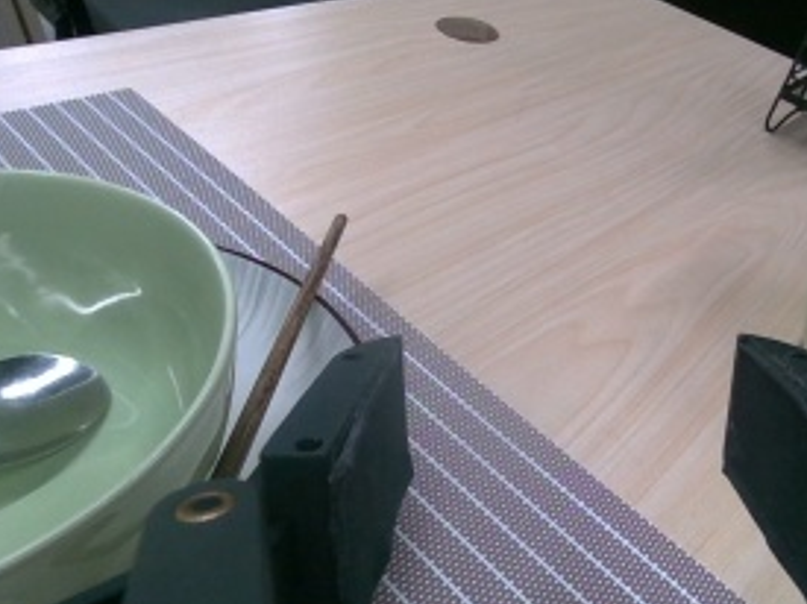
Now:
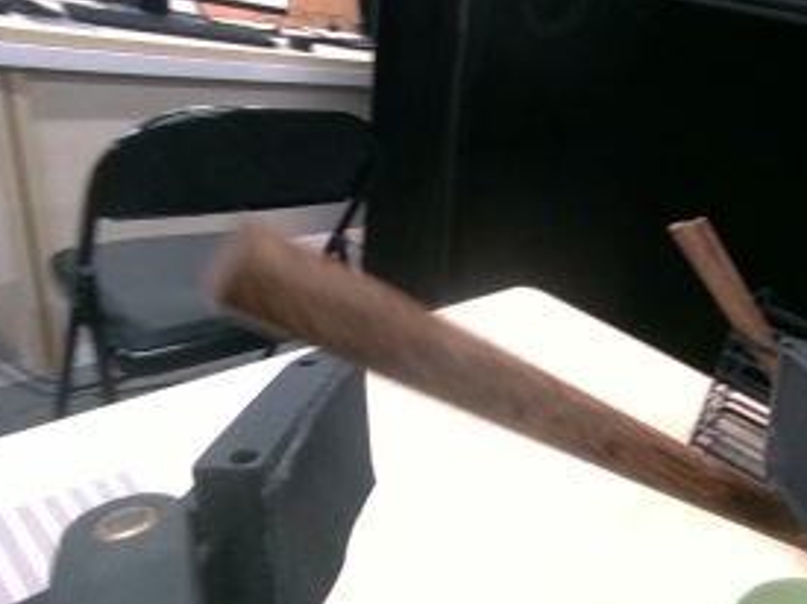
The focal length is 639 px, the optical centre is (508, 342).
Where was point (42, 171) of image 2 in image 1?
out of view
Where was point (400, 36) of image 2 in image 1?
out of view
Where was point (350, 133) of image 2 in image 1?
out of view
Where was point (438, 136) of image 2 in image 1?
out of view
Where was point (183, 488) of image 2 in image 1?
[197, 109]
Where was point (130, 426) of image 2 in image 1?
[129, 54]
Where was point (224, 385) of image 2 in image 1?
[233, 26]
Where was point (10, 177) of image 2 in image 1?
out of view
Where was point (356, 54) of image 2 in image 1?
out of view
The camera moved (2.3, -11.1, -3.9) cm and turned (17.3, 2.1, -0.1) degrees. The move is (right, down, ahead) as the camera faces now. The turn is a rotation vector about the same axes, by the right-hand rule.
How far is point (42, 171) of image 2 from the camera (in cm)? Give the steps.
In image 1: out of view, so can't triangulate
Estimated depth ≈ 126.7 cm
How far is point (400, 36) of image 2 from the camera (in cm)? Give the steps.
In image 1: out of view, so can't triangulate
Estimated depth ≈ 138.4 cm
